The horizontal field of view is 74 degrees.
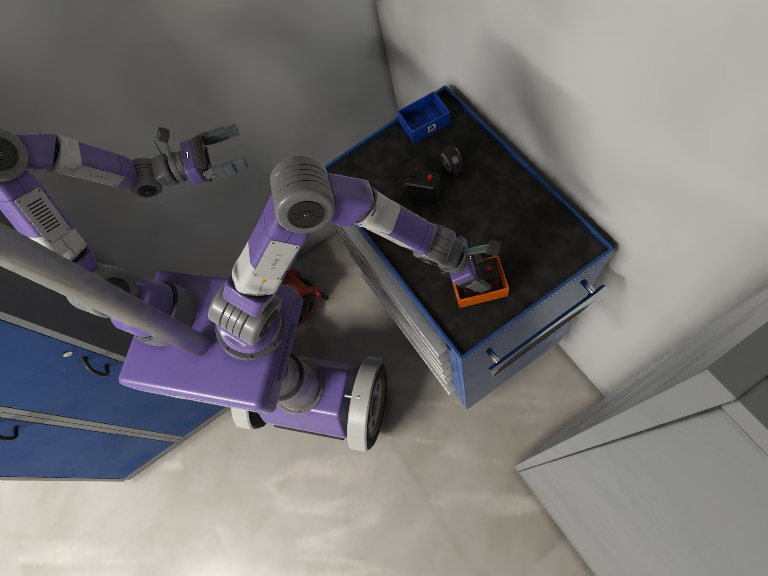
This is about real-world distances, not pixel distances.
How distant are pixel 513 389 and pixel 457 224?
3.324ft

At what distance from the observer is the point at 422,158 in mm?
1412

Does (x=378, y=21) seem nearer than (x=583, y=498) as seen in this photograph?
No

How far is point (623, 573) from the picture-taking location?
115.5 centimetres

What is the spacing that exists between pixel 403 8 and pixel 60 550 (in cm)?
249.5

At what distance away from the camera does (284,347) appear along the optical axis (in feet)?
3.926

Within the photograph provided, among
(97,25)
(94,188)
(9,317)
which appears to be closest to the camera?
(9,317)

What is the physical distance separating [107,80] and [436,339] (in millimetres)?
1080

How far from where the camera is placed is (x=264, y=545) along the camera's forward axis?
202.1 cm

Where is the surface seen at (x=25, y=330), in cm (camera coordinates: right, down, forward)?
(-83.3, 9.9, 117.5)

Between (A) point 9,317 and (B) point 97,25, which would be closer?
(A) point 9,317

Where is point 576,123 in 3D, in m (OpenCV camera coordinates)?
(0.412, -0.352, 1.083)

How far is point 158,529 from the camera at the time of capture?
6.933ft

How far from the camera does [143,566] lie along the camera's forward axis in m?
2.070

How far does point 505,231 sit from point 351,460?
1.247 metres

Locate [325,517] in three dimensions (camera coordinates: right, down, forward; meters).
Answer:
(-0.234, 0.917, 2.021)

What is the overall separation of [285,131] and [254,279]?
1.058 m

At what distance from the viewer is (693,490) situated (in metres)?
0.463

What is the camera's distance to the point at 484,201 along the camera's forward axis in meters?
1.332

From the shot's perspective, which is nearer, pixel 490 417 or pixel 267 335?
pixel 267 335

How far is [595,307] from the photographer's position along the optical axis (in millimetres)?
1571

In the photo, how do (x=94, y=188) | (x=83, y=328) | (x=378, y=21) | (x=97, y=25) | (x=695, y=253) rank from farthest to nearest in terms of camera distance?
(x=378, y=21), (x=94, y=188), (x=83, y=328), (x=97, y=25), (x=695, y=253)

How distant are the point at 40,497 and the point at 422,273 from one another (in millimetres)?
2123
